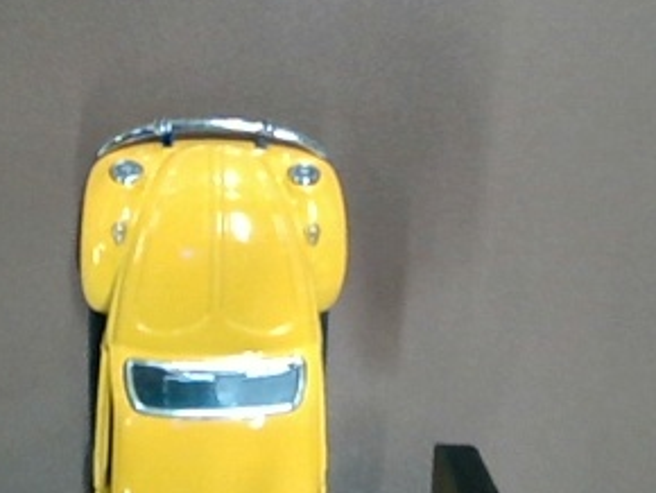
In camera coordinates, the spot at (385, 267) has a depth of 179 millimetres.
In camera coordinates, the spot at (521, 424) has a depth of 192 millimetres.
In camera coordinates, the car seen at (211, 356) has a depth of 143 millimetres.
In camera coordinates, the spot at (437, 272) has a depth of 181 millimetres.
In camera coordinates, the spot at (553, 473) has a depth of 196 millimetres.
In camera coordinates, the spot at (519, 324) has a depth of 187 millimetres.
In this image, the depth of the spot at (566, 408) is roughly 193 millimetres.
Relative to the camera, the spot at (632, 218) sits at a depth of 185 millimetres.
